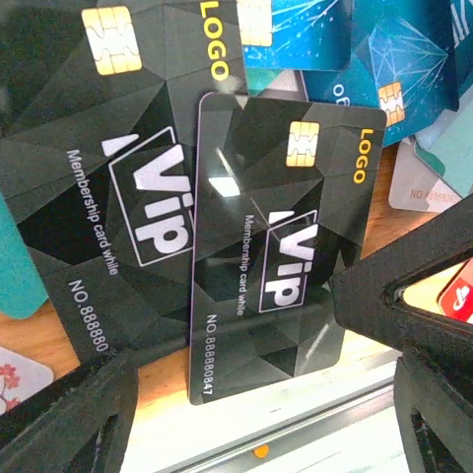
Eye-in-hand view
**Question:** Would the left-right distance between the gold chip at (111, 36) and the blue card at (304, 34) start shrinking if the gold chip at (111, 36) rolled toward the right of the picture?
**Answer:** yes

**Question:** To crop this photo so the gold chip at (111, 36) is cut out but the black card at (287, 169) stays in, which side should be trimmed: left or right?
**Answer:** left

